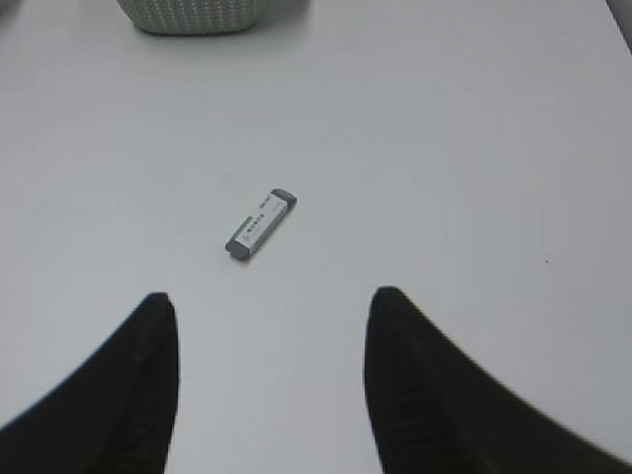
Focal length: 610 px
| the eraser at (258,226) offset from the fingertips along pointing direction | 26.5 centimeters |
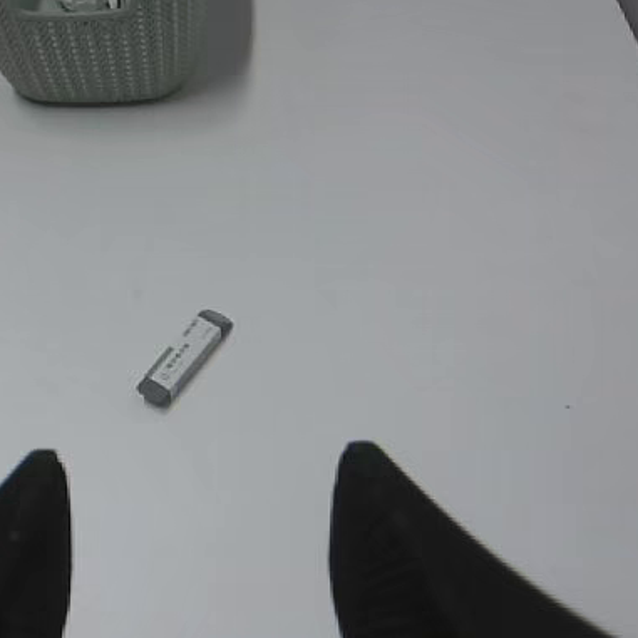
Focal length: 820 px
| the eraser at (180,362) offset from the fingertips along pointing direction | 26.4 centimeters |
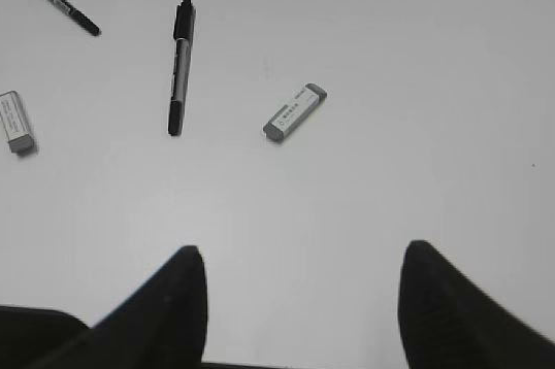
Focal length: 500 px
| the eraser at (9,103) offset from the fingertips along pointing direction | 28.2 centimeters |
